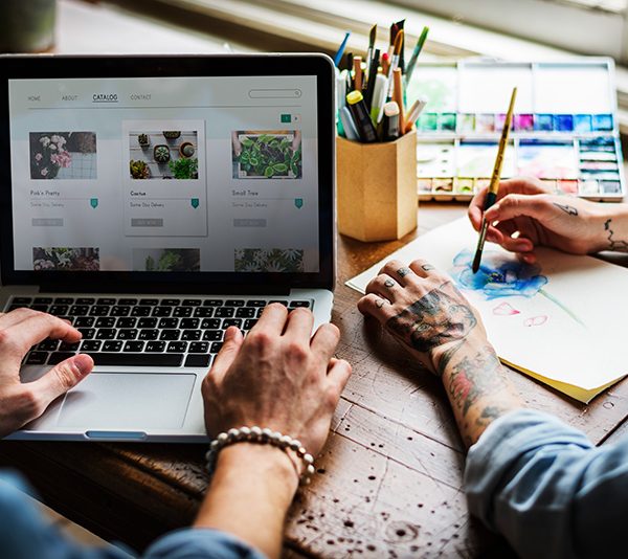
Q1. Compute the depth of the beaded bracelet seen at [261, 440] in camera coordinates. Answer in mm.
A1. Roughly 983 mm from the viewpoint.

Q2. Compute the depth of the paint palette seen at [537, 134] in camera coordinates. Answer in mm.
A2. Roughly 1386 mm from the viewpoint.

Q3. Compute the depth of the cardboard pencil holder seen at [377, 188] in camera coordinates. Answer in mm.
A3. Roughly 1277 mm from the viewpoint.

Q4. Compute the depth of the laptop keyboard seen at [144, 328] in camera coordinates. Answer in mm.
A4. Roughly 1141 mm from the viewpoint.

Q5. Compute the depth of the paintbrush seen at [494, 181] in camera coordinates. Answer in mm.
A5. Roughly 1276 mm from the viewpoint.

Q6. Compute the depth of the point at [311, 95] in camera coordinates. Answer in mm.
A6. Roughly 1151 mm from the viewpoint.

